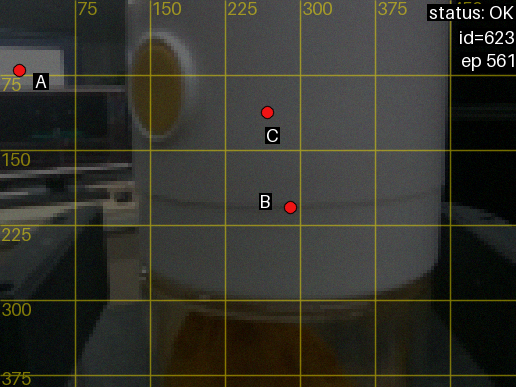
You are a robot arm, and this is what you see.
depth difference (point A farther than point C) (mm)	3563
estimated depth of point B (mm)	76
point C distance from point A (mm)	4224
